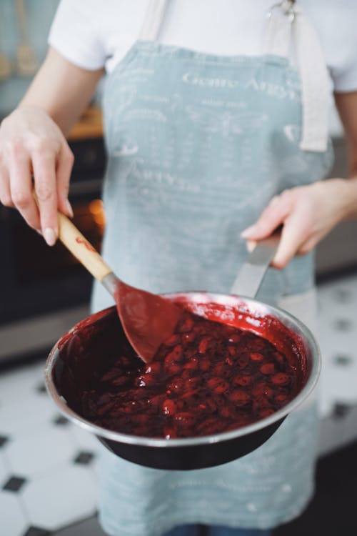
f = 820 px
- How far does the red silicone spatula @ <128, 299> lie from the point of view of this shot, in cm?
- ~75.2 cm
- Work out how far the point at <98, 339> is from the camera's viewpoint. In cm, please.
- ~75.2 cm
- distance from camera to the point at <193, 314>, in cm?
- ~79.3 cm
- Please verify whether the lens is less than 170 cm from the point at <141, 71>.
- yes
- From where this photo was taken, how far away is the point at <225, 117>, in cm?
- ~93.0 cm
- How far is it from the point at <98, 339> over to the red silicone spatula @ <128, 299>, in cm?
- ~4.6 cm
